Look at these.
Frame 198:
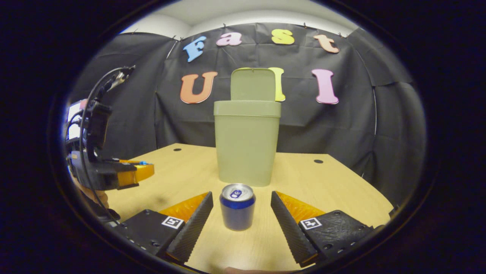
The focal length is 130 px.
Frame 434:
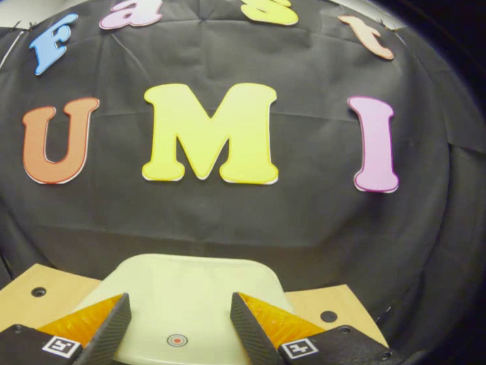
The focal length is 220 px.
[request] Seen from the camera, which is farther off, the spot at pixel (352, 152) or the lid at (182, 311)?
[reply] It would be the spot at pixel (352, 152).
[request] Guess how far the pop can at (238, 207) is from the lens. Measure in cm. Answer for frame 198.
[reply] Roughly 16.1 cm from the viewpoint.
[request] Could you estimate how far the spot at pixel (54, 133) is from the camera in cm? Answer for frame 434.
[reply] 43.0 cm from the camera.
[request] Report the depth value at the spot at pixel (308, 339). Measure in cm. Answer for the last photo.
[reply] 6.6 cm, roughly.
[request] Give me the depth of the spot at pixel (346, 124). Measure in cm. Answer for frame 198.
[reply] It's about 59.8 cm away.
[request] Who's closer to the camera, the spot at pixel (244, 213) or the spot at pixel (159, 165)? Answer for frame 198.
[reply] The spot at pixel (244, 213) is closest.
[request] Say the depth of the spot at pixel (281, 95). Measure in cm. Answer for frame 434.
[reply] The camera is 50.7 cm from the spot at pixel (281, 95).
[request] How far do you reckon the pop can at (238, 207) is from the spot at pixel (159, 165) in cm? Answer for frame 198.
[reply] Just about 49.6 cm.
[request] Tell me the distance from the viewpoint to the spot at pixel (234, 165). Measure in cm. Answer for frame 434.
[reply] I'd estimate 52.1 cm.
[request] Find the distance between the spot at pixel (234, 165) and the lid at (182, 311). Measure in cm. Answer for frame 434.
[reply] It comes to 41.6 cm.
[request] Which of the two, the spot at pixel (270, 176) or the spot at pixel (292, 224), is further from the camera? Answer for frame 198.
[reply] The spot at pixel (270, 176) is farther.
